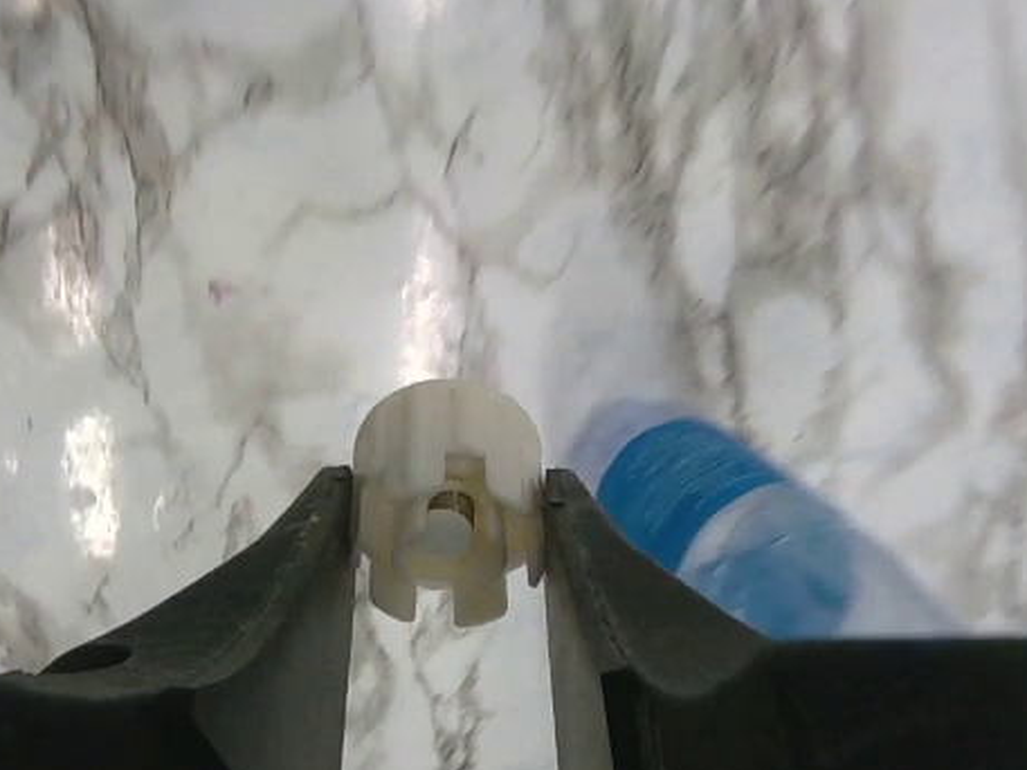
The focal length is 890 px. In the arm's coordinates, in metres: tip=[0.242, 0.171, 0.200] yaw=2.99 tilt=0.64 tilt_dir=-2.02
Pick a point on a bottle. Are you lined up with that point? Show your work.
Bottle: pixel (686, 488)
Going straight down, the gripper lands at: (453, 491)
Gap right in the picture ≈ 0.090 m
Gap up in the picture ≈ -0.048 m
Picture right, in the arm's axes = (cos(yaw), sin(yaw)) = (cos(2.99), sin(2.99)) = (-0.989, 0.151)
Picture up, in the arm's axes = (-sin(yaw), cos(yaw)) = (-0.151, -0.989)
Move = gap right · picture right + gap up · picture up = 0.090 · (-0.989, 0.151) + (-0.048) · (-0.151, -0.989) = (-0.082, 0.061) m
New position = tip + move = (0.242, 0.171) + (-0.082, 0.061) = (0.160, 0.232) m
Distance to move = √((-0.082)² + 0.061²) = 0.102 m
Lined up (within 0.02 m)? 0.102 ≥ 0.02, so no
